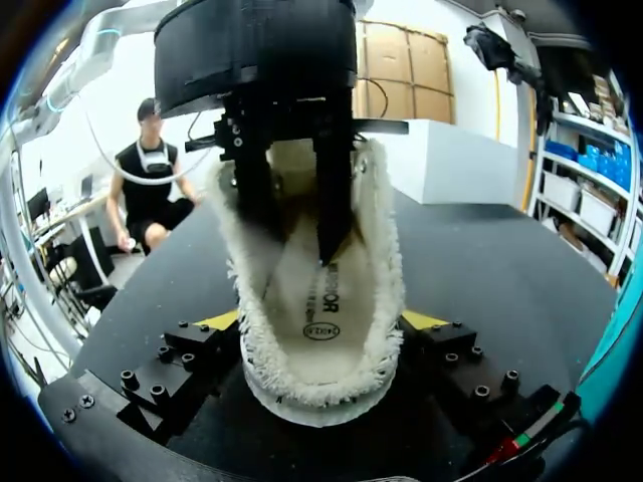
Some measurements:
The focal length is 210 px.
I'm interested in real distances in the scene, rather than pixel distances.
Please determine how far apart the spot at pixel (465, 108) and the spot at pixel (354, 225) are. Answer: 182.8 centimetres
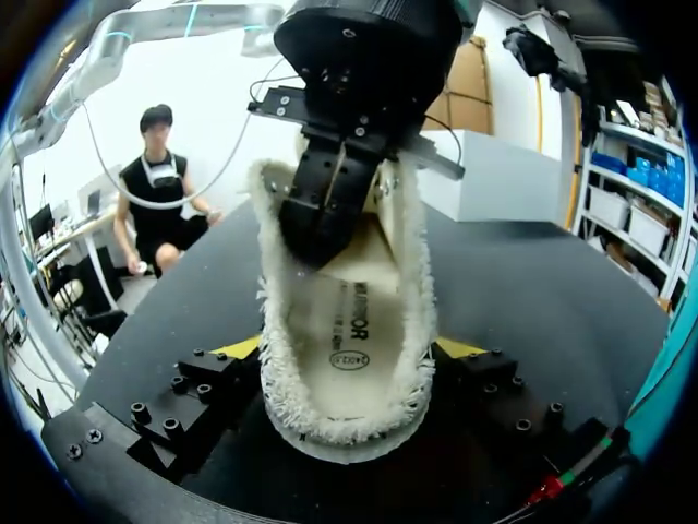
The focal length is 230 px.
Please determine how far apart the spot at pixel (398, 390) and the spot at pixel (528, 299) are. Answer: 16.0 centimetres
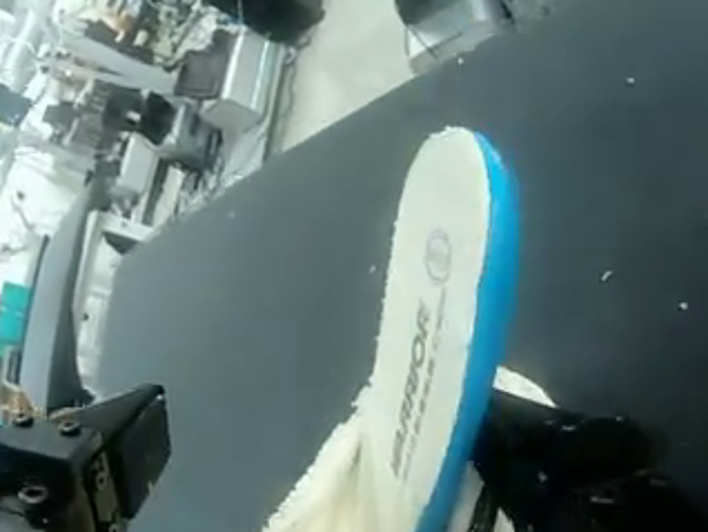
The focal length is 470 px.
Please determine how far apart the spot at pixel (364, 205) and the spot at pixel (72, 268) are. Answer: 108.7 centimetres
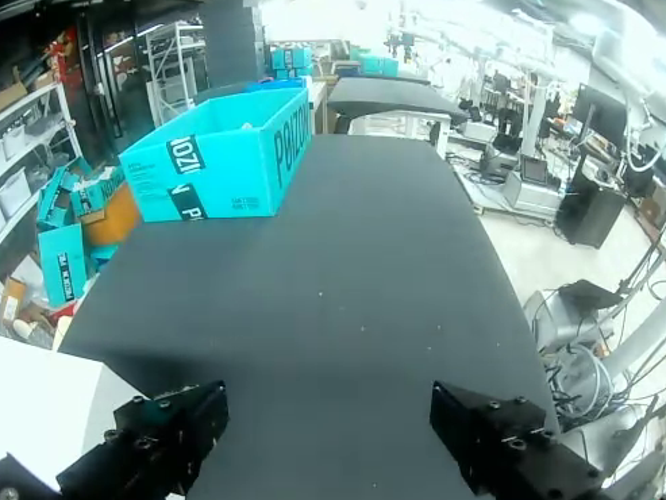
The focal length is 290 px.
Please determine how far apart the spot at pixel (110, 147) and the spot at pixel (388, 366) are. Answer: 340.0 centimetres
